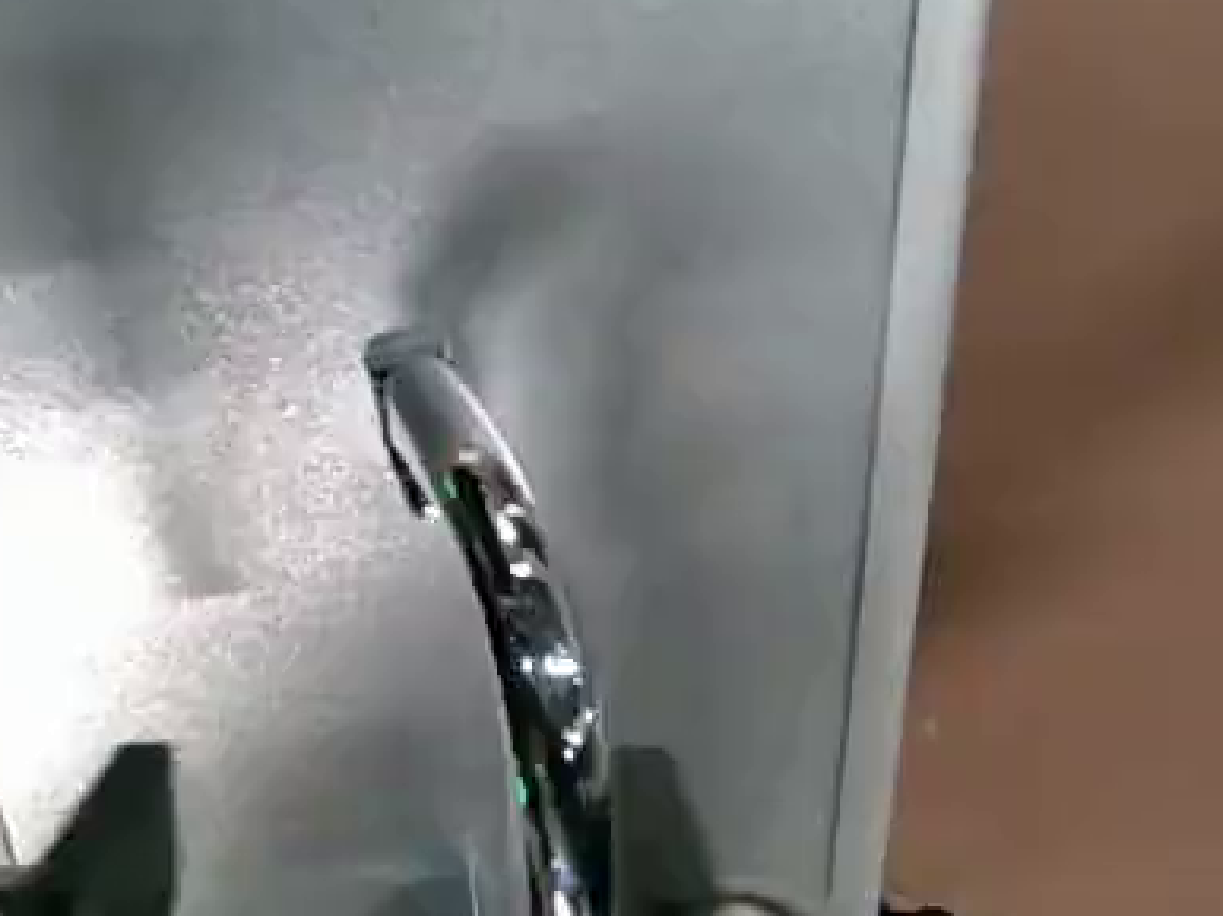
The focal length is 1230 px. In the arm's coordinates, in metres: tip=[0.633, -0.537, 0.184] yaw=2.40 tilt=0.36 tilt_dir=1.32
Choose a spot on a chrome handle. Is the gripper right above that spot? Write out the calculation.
Chrome handle: at (448, 454)
Going straight down, the gripper lands at: (381, 687)
Offset right in the picture ≈ 0.007 m
Offset up in the picture ≈ 0.049 m
Picture right, in the arm's axes = (cos(yaw), sin(yaw)) = (cos(2.40), sin(2.40)) = (-0.737, 0.675)
Picture up, in the arm's axes = (-sin(yaw), cos(yaw)) = (-0.675, -0.737)
Move = offset right * picture right + offset up * picture up = 0.007 * (-0.737, 0.675) + 0.049 * (-0.675, -0.737) = (-0.038, -0.031) m
Target = tip + move = (0.633, -0.537) + (-0.038, -0.031) = (0.595, -0.568) m
Length of the move = sqrt((-0.038)^2 + (-0.031)^2) = 0.049 m
Lined up (within 0.02 m)? 0.049 >= 0.02, so no
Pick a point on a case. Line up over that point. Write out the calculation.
Case: at (118, 90)
Going straight down, the gripper lands at: (381, 687)
Offset right in the picture ≈ -0.027 m
Offset up in the picture ≈ 0.085 m
Picture right, in the arm's axes = (cos(yaw), sin(yaw)) = (cos(2.40), sin(2.40)) = (-0.737, 0.675)
Picture up, in the arm's axes = (-sin(yaw), cos(yaw)) = (-0.675, -0.737)
Move = offset right * picture right + offset up * picture up = -0.027 * (-0.737, 0.675) + 0.085 * (-0.675, -0.737) = (-0.037, -0.081) m
Target = tip + move = (0.633, -0.537) + (-0.037, -0.081) = (0.596, -0.618) m
Length of the move = sqrt((-0.037)^2 + (-0.081)^2) = 0.089 m
Lined up before the move (within 0.02 m)? 0.089 >= 0.02, so no
